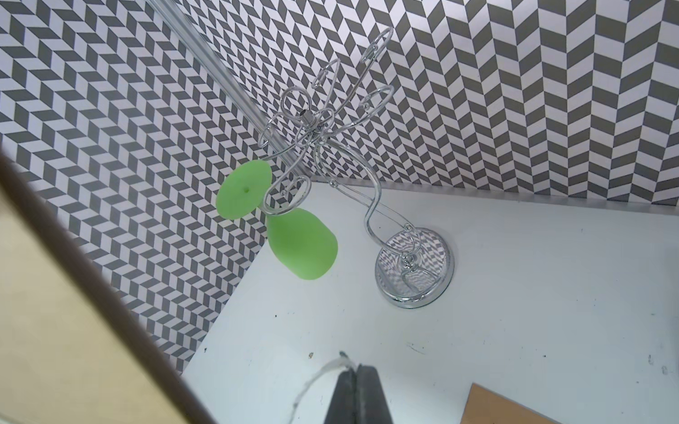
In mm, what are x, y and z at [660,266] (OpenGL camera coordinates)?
(400, -63, -385)

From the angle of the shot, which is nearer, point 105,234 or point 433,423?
point 433,423

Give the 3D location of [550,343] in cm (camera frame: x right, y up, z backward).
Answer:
(26.8, -15.6, -39.5)

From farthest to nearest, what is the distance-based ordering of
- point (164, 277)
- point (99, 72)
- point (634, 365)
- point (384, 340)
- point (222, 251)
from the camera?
point (222, 251) → point (164, 277) → point (99, 72) → point (384, 340) → point (634, 365)

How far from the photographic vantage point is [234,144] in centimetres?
78.5

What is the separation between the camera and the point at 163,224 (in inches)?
26.64

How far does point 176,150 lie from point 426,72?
555mm

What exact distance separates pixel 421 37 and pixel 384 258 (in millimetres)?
344

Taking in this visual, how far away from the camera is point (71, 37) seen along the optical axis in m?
0.528

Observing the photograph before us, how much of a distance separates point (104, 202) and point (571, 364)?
801 millimetres

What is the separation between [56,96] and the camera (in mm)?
524

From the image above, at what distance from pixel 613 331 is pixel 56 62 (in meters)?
0.921

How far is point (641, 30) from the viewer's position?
29.0 cm

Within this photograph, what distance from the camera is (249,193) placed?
34.0cm

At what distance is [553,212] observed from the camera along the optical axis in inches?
19.16

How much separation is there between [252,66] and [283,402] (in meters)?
0.638

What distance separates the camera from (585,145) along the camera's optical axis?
16.07 inches

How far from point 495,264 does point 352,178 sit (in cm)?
40.0

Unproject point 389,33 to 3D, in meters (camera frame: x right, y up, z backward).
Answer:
(0.072, 0.237, -0.429)

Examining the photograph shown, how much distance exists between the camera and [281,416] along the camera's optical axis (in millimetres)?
507

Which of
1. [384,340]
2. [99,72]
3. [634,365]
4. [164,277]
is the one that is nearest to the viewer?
[634,365]
